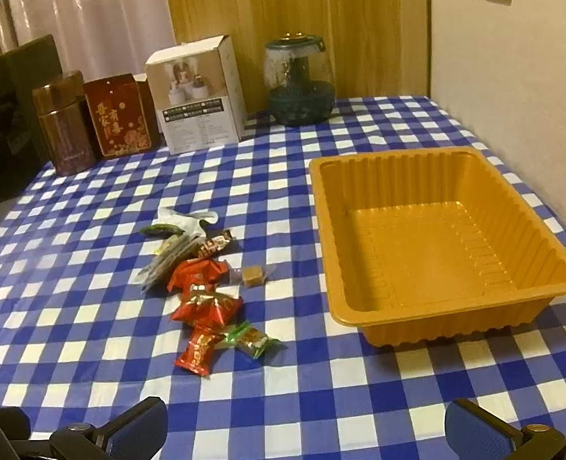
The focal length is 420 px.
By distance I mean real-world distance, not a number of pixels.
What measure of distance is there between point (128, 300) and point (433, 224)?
36.0 centimetres

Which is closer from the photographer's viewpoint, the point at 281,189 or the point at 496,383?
the point at 496,383

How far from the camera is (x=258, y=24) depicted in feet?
2.536

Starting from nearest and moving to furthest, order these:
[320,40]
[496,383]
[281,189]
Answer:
[496,383], [281,189], [320,40]

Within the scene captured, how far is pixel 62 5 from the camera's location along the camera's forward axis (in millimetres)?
1397

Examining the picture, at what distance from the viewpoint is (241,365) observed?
1.144ft

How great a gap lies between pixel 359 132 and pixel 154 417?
0.686 m

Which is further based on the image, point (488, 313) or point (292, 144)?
point (292, 144)

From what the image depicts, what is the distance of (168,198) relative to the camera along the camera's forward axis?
630mm

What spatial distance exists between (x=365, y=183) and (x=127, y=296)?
30.9 cm

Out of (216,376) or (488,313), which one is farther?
(216,376)

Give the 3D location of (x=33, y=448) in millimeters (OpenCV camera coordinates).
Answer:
(-54, 44, 71)

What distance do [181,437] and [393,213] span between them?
1.152 feet

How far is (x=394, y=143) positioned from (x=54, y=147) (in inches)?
25.19

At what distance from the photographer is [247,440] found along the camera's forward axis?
287 millimetres

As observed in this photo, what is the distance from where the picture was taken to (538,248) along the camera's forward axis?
0.340m

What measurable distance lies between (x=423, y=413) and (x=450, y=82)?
26.51 inches

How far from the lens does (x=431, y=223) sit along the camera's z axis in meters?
0.482

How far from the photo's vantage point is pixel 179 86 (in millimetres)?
696

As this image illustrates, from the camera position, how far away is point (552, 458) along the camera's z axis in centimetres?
6.2

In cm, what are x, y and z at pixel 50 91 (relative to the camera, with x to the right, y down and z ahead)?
(-44.1, -28.0, 70.1)

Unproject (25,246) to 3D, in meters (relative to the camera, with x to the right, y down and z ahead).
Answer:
(-0.405, 0.010, 0.585)

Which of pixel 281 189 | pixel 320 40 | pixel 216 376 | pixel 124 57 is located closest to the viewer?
pixel 216 376
